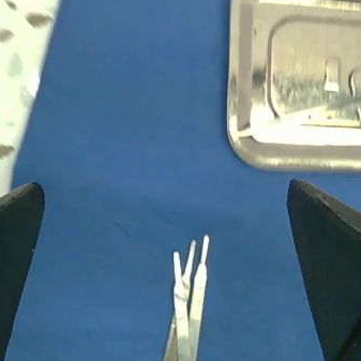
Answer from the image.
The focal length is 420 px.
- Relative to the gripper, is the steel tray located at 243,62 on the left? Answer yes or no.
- no
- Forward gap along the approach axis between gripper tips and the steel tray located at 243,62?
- Still 18.2 centimetres.
